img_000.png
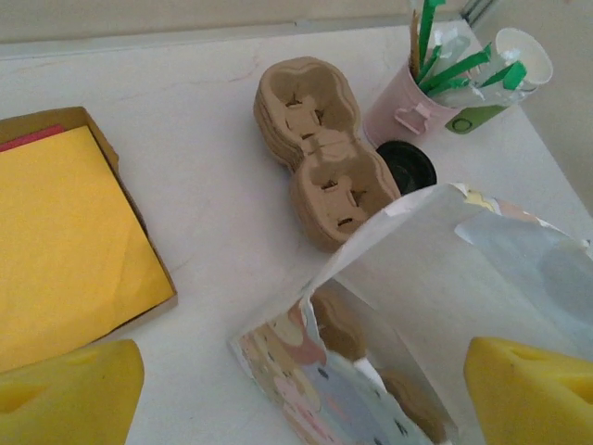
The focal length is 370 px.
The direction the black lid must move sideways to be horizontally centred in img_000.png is left.
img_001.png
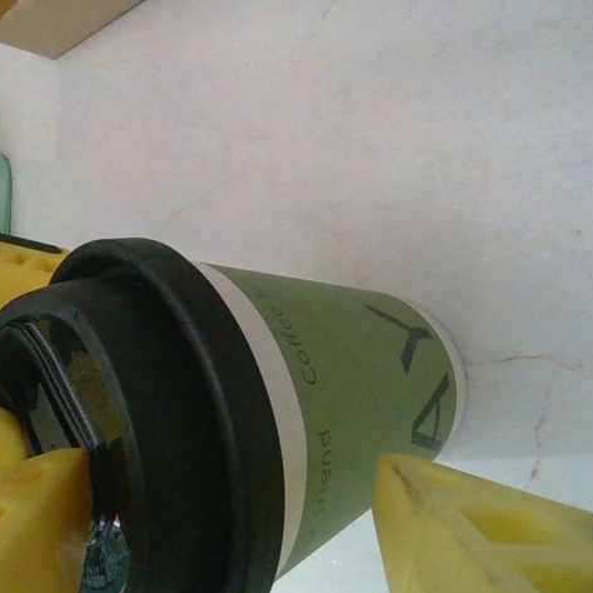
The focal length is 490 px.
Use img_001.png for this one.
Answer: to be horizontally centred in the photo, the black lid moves right.
